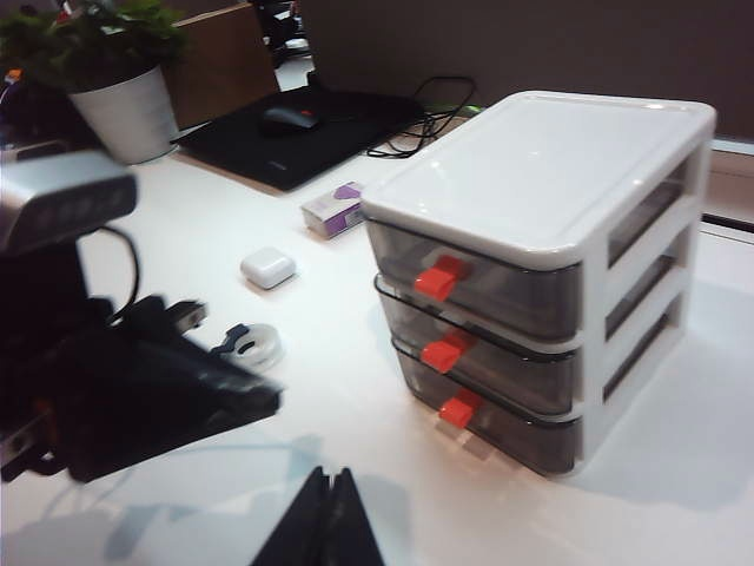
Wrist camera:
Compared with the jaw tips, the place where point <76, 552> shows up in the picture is lower.
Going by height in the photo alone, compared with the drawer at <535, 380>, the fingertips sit lower.
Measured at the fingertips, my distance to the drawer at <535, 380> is 7.7 in.
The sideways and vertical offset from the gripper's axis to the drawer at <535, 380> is 3.2 in to the right and 4.0 in down.
